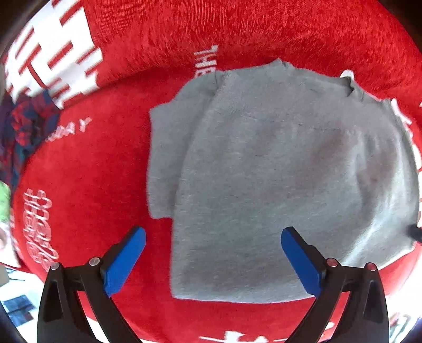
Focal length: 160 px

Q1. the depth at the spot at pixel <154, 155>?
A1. About 20.9cm.

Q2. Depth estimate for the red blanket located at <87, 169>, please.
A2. Approximately 22.0cm.

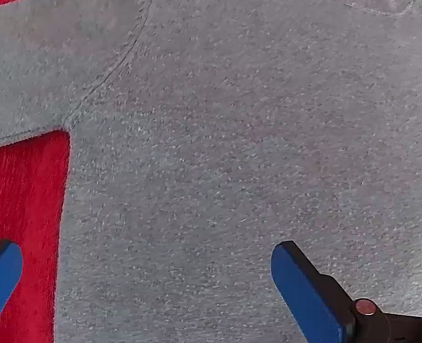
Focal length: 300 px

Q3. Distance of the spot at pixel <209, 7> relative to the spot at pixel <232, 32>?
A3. Just about 2.7cm.

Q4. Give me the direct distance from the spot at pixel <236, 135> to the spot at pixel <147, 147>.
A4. Around 5.8cm.

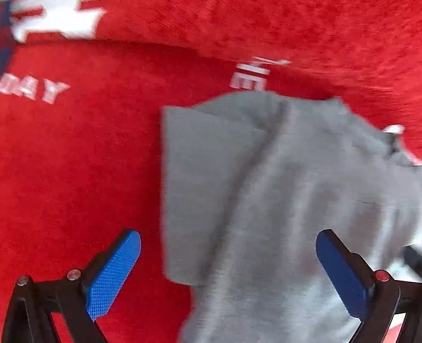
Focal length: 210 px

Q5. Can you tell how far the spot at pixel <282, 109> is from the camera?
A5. It's roughly 13.5cm from the lens.

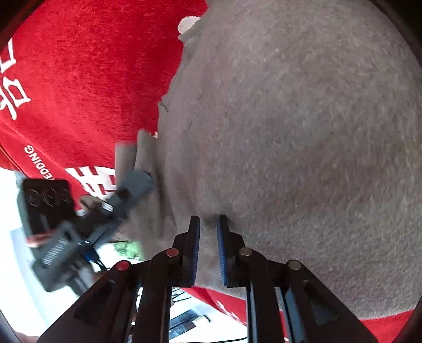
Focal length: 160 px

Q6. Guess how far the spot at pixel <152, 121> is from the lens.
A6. Roughly 32.7cm from the viewpoint.

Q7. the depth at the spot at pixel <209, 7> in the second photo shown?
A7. The spot at pixel <209, 7> in the second photo shown sits about 20.3cm away.

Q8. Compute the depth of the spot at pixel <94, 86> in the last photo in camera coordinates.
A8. I'd estimate 19.6cm.

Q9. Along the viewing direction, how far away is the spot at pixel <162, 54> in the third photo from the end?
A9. That's 19.6cm.

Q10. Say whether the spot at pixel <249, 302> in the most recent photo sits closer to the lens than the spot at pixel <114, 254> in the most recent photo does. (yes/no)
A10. yes

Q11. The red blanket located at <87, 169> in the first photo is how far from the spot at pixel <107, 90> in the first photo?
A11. I'd say 15.7cm.

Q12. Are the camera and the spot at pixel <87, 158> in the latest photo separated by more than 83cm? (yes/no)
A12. no

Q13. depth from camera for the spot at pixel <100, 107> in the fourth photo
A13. I'd estimate 24.4cm.

